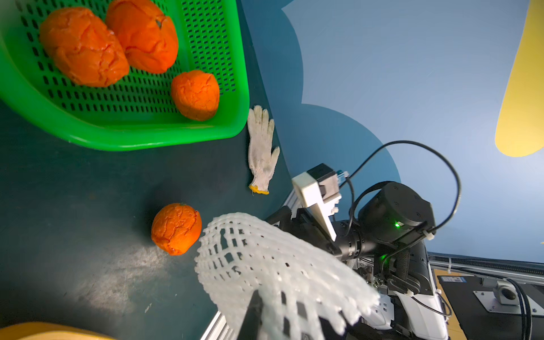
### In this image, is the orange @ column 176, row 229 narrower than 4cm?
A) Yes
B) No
B

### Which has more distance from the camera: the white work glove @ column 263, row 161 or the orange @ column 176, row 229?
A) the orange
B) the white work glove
B

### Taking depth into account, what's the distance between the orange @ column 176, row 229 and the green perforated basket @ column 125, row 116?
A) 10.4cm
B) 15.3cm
B

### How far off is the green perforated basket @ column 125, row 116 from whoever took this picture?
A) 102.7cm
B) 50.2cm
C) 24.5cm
C

